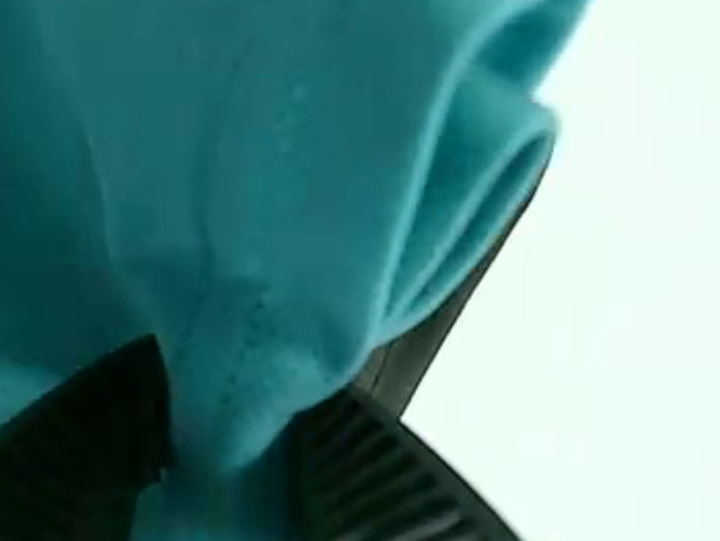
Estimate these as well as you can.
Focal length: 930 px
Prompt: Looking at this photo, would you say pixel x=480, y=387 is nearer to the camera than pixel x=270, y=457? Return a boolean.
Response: False

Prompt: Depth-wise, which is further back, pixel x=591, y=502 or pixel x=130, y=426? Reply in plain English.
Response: Probably pixel x=591, y=502.

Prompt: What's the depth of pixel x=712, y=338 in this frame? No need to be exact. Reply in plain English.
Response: Roughly 35 cm from the viewpoint.

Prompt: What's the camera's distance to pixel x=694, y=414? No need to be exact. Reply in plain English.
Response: Depth: 35 cm.

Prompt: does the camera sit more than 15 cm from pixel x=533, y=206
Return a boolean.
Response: True

